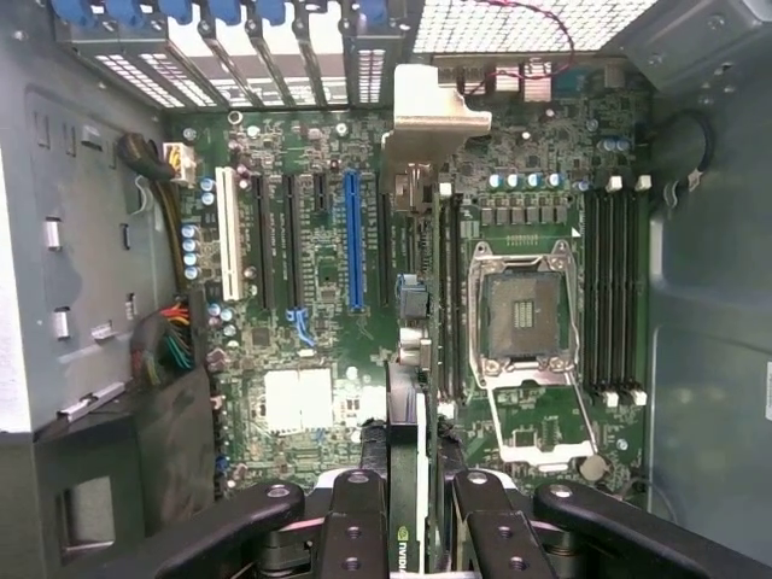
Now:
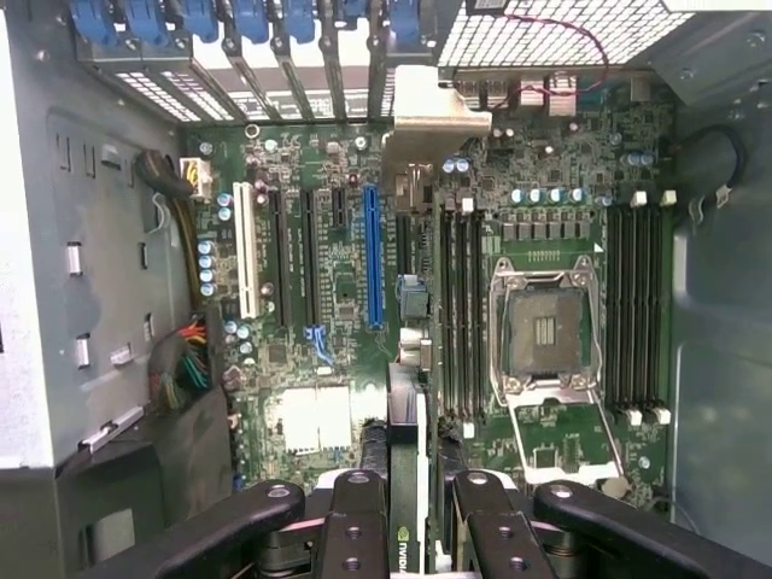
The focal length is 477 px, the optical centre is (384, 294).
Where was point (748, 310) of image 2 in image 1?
[717, 290]
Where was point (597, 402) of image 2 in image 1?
[574, 384]
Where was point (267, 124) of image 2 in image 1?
[249, 111]
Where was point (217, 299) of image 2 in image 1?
[201, 283]
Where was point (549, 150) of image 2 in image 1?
[526, 136]
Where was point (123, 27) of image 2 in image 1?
[101, 9]
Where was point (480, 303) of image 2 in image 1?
[459, 286]
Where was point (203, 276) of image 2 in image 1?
[187, 260]
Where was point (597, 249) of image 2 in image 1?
[575, 233]
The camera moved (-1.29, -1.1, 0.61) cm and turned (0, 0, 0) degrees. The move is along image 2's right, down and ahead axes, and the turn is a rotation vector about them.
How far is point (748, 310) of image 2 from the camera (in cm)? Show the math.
Same point in image 1: (717, 290)
Lens distortion: small
With the camera's turn undone = (717, 290) rotated by (0, 0, 0) degrees = (717, 290)
Disparity in x = 717 − 748 = -31 px
Pixels from centre = 717 − 384 = 333 px
Depth = (focal length × move right − pixels from centre × move ahead) / disparity = (477 × (-1.29) − 333 × 0.61) / (-31) = (-615.33 − 203.13) / (-31) = -818.46 / (-31) = 26.4 cm
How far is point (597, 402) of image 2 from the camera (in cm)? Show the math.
Same point in image 1: (574, 384)
Lens distortion: small
With the camera's turn undone = (574, 384) rotated by (0, 0, 0) degrees = (574, 384)
Disparity in x = 574 − 597 = -23 px
Pixels from centre = 574 − 384 = 190 px
Depth = (focal length × move right − pixels from centre × move ahead) / disparity = (477 × (-1.29) − 190 × 0.61) / (-23) = (-615.33 − 115.9) / (-23) = -731.23 / (-23) = 31.8 cm
